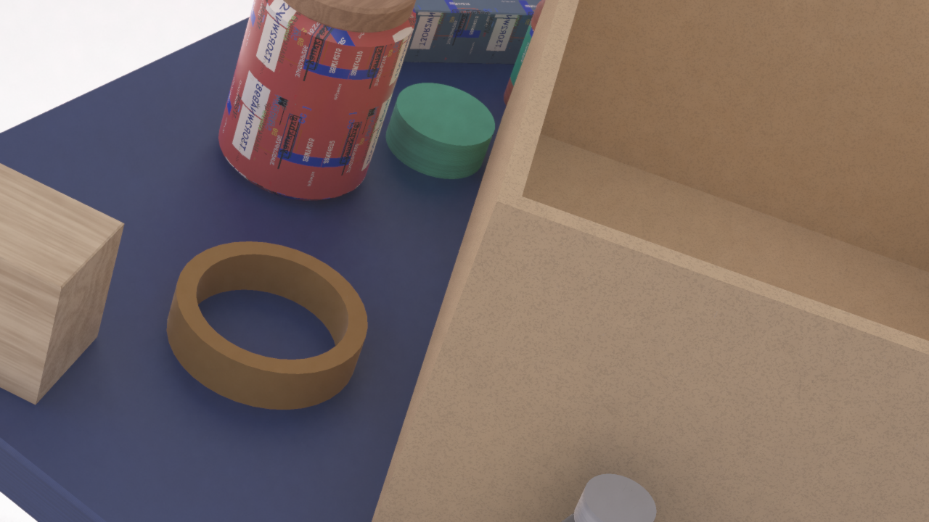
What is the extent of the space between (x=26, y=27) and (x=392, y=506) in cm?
188.8

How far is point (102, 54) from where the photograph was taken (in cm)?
264.3

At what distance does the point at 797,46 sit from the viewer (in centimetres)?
115.2

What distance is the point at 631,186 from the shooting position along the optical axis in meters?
1.20

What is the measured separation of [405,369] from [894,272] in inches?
13.61

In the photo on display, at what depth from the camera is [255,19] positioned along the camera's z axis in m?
1.06

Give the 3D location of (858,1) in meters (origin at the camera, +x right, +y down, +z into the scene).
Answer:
(0.218, -0.144, 1.128)

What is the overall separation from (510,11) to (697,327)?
0.49 meters

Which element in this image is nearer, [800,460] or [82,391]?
[800,460]

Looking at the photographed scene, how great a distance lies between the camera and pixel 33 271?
2.918ft

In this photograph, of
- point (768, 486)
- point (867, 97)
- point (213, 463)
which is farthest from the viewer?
point (867, 97)

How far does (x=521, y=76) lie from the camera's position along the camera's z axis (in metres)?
1.10

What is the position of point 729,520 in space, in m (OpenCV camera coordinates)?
(0.110, 0.107, 0.844)

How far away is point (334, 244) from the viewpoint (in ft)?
3.56

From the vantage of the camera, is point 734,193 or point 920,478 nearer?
point 920,478

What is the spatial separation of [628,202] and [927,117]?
17.7 cm

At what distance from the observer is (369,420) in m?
0.99
